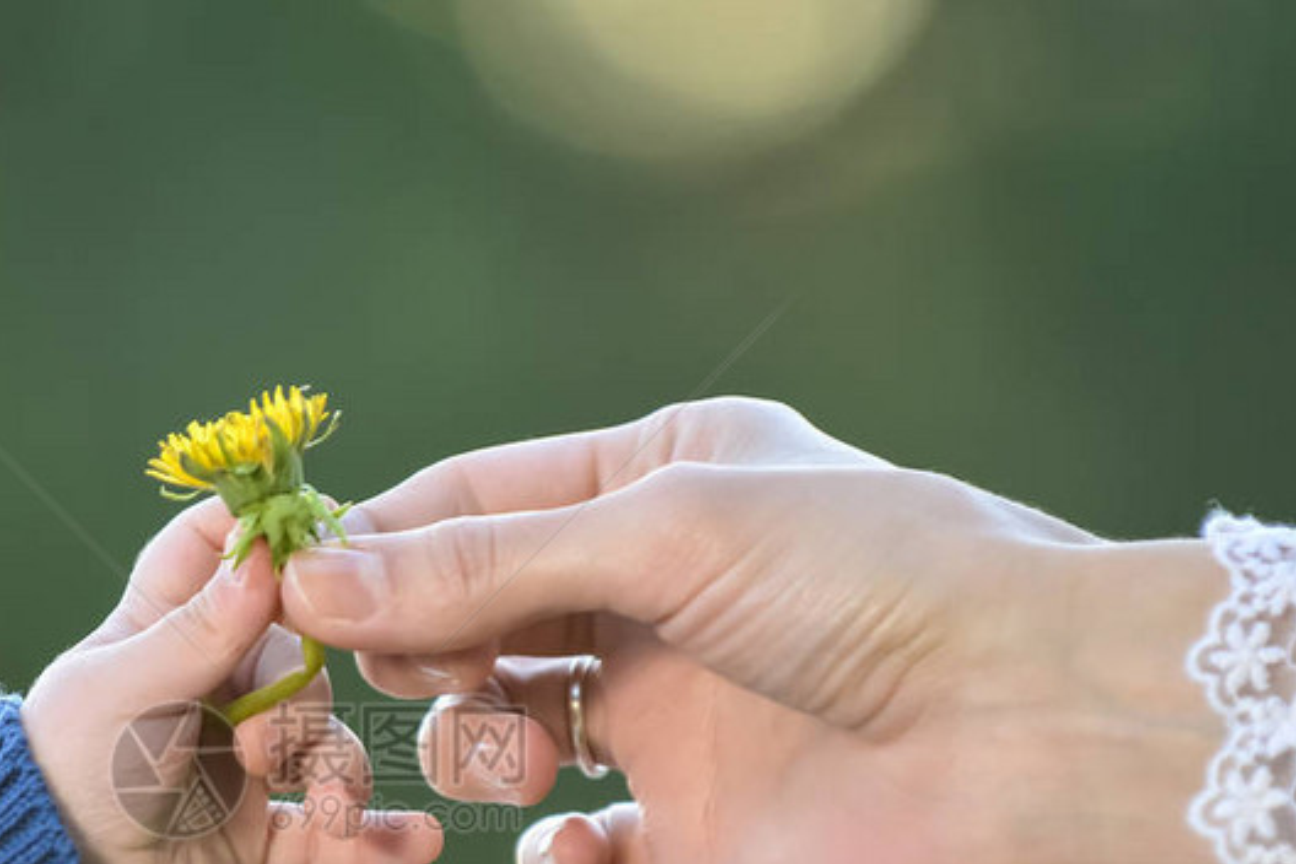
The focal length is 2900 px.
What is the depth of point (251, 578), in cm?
45.4
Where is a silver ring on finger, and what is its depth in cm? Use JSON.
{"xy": [580, 715], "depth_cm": 52.6}
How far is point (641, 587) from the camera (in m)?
0.45
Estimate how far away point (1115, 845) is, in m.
0.45
